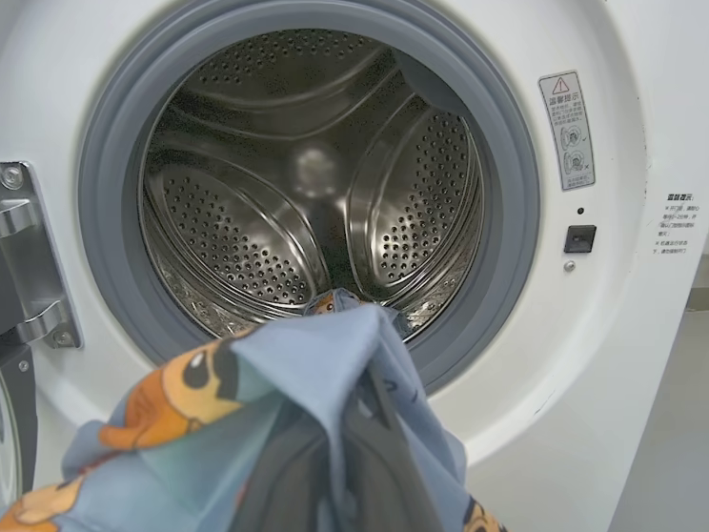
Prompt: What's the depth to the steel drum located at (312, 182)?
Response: Around 666 millimeters.

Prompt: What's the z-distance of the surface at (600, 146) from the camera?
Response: Around 342 millimeters.

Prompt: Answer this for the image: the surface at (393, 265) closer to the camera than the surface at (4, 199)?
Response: Nope.

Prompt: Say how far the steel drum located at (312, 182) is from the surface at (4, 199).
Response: Around 402 millimeters.

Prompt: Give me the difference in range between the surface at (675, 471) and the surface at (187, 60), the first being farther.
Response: Around 431 millimeters.

